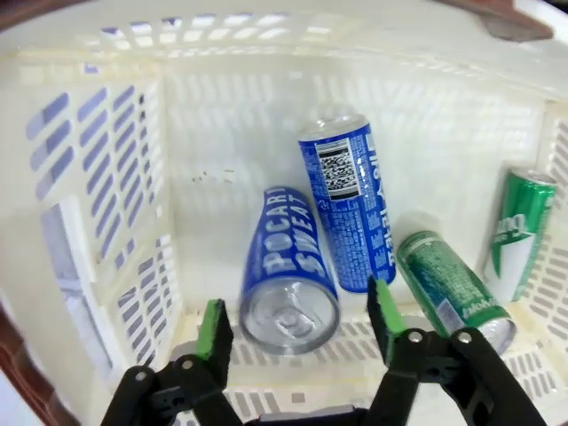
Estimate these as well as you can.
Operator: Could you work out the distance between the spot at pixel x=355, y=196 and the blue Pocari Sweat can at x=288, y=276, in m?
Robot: 0.10
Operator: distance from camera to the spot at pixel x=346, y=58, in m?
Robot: 0.22
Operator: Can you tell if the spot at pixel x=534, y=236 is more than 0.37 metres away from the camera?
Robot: No
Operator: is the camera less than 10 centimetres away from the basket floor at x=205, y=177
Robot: No
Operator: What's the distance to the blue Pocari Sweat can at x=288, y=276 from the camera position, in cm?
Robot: 14
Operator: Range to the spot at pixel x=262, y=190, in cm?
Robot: 26
